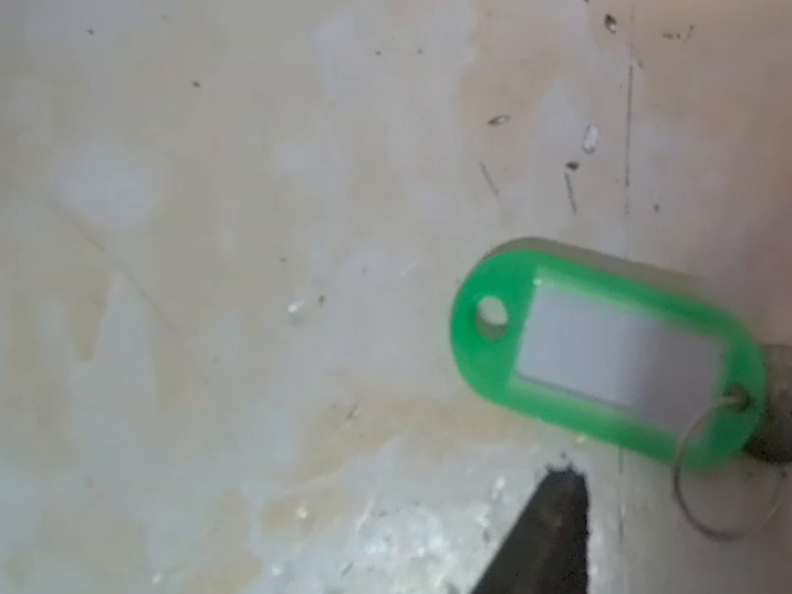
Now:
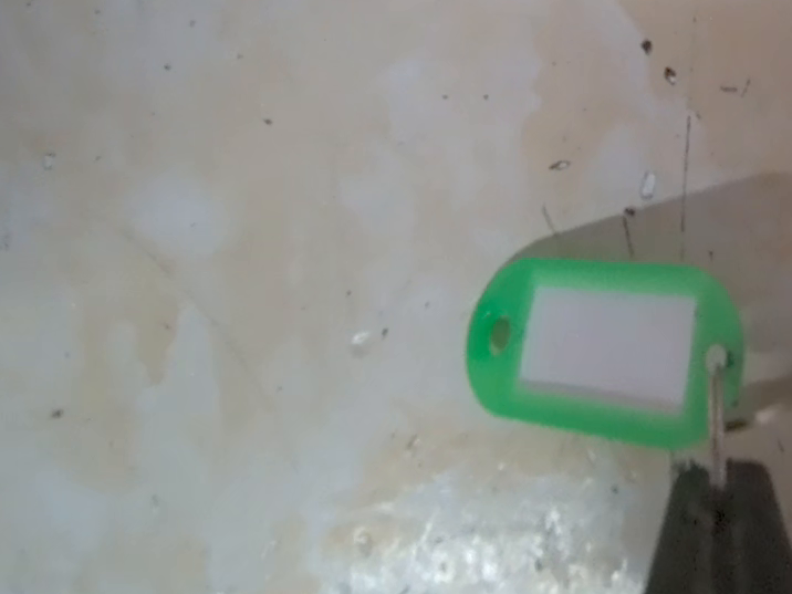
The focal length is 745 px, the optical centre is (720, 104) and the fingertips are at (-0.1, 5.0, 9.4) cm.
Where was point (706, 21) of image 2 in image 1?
out of view
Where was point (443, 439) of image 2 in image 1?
[384, 408]
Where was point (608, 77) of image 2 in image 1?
[547, 28]
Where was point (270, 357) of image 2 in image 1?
[204, 329]
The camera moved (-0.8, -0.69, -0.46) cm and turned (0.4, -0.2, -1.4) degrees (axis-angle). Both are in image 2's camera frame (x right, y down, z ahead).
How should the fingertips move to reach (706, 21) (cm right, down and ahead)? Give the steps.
Match in image 1: out of view, so can't triangulate
Depth ~ 11.7 cm
Right of the camera = (x - centre x) * depth / focal length = (706 - 720) * 11.7 / 745 = -0.2 cm
Down from the camera = (y - centre y) * depth / focal length = (21 - 104) * 11.7 / 745 = -1.3 cm
From the fingertips = (right, down, depth) - fingertips = (-0.2, -1.3, 11.7) - (-0.1, 5.0, 9.4) = (-0.1, -6.3, 2.3) cm
Between the fingers? no
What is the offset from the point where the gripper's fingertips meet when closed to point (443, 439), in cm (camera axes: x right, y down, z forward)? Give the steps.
Match in image 1: (384, 408)
Lens distortion: small
With the camera's turn undone = (384, 408) rotated by (-0.4, 0.2, 1.4) degrees = (379, 405)
Parallax in x = 379 - 443 = -64 px
Pixels from centre = 379 - 720 = -341 px
Depth = (focal length * move right - pixels from centre * move ahead) / parallax = (745 * (-0.8) - (-341) * (-0.46)) / (-64) = (-596 - 156.86) / (-64) = -752.86 / (-64) = 11.8 cm
Right of the camera ~ -4.4 cm
Down from the camera ~ 5.0 cm
From the fingertips = (right, down, depth) - fingertips = (-4.4, 5.0, 11.8) - (-0.1, 5.0, 9.4) = (-4.3, 0.0, 2.4) cm
Between the fingers? no
